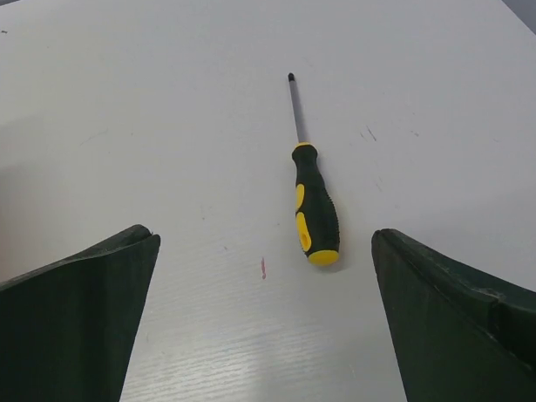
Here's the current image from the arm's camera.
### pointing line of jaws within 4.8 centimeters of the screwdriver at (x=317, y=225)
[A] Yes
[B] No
B

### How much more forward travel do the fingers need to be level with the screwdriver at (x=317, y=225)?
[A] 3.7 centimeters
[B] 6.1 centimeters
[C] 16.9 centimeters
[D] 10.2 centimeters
B

